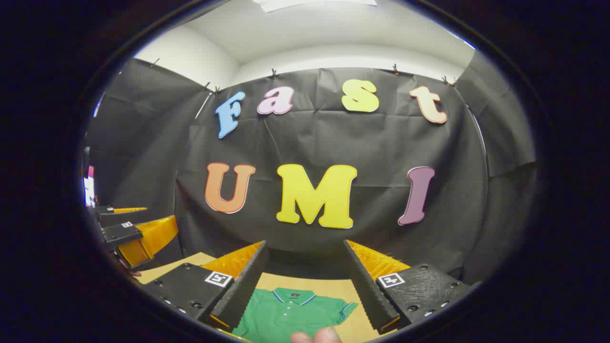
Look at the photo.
Query: Tell me the distance from the viewpoint to pixel <274, 91>. Use centimeters. Answer in JSON.
Result: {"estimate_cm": 77.9}
Query: Identify the one closer to the camera: pixel <208, 93> or pixel <402, 159>. Answer in JSON.
Result: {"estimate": "pixel <402, 159>"}
Query: What's the camera depth reading for pixel <413, 117>? Use centimeters. Answer in JSON.
Result: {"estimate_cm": 58.3}
Query: 50 cm: is pixel <324, 95> farther than that from the camera? Answer in JSON.
Result: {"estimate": true}
Query: I want to know how far pixel <181, 153> is from the camera. Use centimeters. Answer in JSON.
Result: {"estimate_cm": 76.1}
Query: Pixel <376, 116> is how far from the camera? Use centimeters. Answer in JSON.
Result: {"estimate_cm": 63.6}
